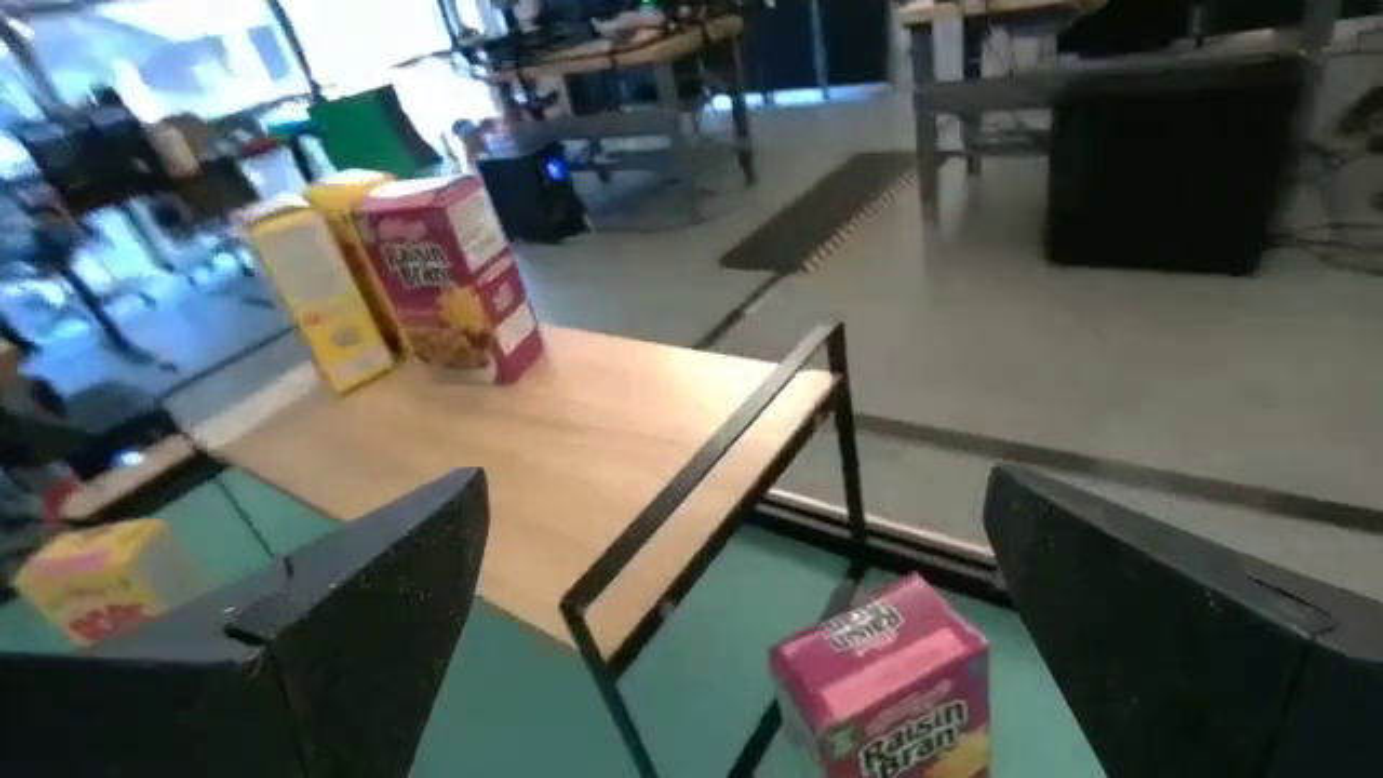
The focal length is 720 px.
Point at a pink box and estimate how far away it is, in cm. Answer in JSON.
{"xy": [887, 675], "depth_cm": 25.5}
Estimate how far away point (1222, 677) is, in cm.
6.8
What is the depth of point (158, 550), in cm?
43.7
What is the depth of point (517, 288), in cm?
45.7
